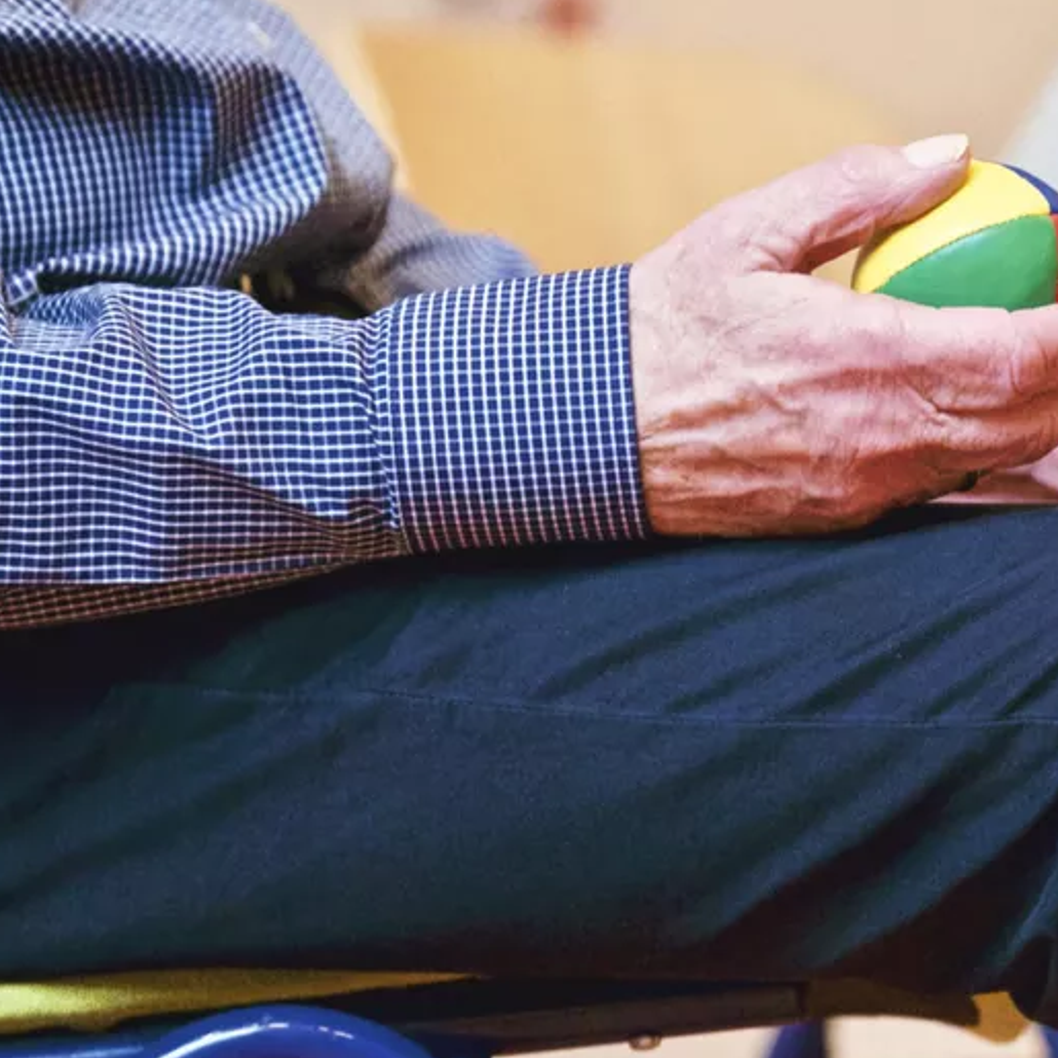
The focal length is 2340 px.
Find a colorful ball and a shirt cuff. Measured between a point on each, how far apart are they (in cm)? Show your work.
Colorful ball: at (985, 247), depth ≈ 67.8 cm
Shirt cuff: at (512, 413), depth ≈ 65.2 cm
Offset across the image ≈ 14.2 cm
Depth offset = 67.8 − 65.2 = 2.6 cm
Distance = √(offset across the image² + depth offset²) = √(14.2² + 2.6²) = 14.4 cm
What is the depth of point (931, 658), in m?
0.634
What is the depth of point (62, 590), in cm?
63.3
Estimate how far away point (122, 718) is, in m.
0.655
